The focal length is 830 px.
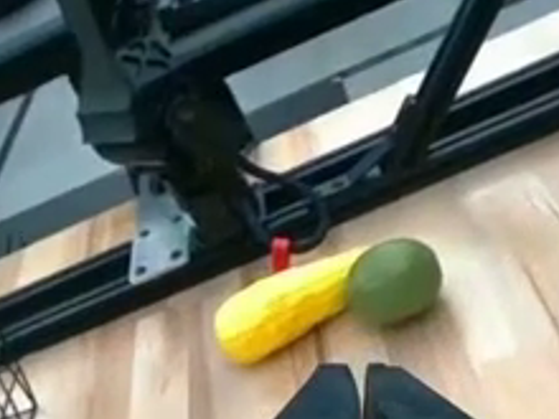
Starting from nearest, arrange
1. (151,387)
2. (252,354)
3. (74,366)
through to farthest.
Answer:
(252,354) → (151,387) → (74,366)

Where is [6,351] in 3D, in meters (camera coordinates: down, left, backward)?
(0.114, 0.219, -0.653)

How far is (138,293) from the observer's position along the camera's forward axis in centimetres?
63.0

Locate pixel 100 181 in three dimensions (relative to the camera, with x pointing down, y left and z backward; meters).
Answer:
(-0.099, 0.650, -2.997)

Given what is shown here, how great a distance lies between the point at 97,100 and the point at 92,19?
5.7 centimetres

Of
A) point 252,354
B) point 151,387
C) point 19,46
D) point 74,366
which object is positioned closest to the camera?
point 252,354

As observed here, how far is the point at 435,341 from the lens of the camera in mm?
476

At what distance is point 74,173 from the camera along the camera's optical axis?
3.159 m

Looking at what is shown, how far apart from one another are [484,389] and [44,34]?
0.645m

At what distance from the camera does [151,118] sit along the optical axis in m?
0.561

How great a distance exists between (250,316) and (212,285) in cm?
11.5

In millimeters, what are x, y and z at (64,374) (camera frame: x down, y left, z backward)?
(123, 160, -609)

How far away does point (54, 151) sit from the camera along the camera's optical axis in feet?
11.236

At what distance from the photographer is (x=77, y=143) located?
3.406 metres

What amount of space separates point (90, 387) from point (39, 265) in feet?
0.687

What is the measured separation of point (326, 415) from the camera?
8.7 cm

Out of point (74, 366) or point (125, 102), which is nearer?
point (125, 102)

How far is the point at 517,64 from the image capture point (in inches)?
26.85

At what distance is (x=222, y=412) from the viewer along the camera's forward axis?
503 mm

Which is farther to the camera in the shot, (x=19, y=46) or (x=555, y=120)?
(x=19, y=46)

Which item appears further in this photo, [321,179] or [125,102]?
[321,179]

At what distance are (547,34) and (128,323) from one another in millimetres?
422

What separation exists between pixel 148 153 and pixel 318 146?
0.599 ft
